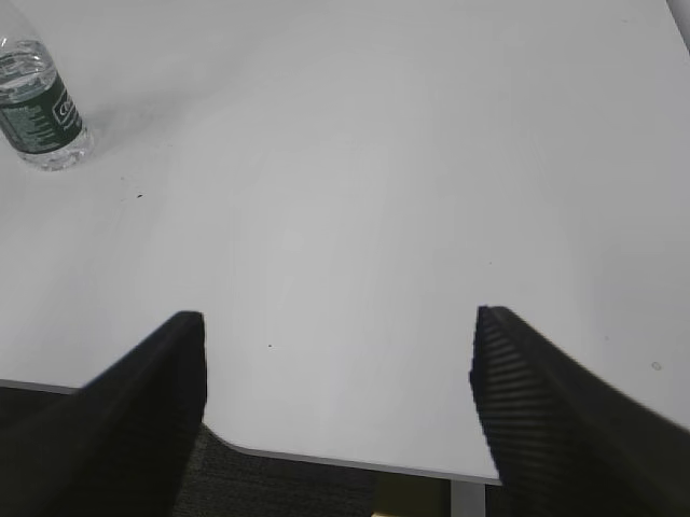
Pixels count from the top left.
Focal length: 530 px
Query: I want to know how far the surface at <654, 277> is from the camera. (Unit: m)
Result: Roughly 0.400 meters.
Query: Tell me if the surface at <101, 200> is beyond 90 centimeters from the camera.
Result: Nope.
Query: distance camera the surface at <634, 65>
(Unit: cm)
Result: Roughly 54.5 centimeters.
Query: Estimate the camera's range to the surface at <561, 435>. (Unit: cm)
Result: Roughly 8.0 centimeters.
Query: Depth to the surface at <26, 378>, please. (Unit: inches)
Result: Roughly 13.6 inches.
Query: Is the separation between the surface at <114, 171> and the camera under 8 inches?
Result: Nope.
